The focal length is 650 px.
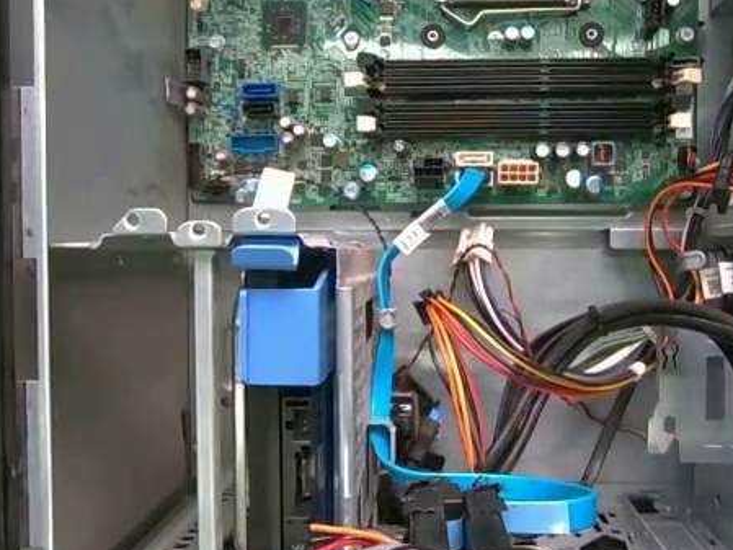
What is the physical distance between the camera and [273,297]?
0.18 meters

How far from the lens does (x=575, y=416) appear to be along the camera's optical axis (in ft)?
1.05

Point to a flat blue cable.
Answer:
(384, 340)

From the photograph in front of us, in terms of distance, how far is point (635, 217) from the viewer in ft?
1.01

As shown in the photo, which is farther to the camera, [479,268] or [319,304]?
[479,268]

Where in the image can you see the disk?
(286, 358)

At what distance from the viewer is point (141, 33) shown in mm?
280

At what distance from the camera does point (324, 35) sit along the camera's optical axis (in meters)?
0.31

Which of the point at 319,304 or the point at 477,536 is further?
the point at 319,304

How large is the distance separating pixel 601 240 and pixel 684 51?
0.10m

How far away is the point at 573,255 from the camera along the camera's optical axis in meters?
0.31

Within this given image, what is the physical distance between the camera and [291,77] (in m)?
0.32

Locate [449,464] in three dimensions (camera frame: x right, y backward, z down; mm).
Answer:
(43, -328, 97)

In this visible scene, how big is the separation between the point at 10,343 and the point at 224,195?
16.1cm

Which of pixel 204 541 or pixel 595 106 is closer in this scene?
pixel 204 541

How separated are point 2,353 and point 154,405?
5.19 inches

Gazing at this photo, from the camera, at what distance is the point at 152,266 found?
0.968 ft

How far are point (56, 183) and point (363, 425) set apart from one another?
0.13 meters

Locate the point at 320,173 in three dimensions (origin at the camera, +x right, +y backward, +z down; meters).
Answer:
(-0.022, -0.315, -0.049)
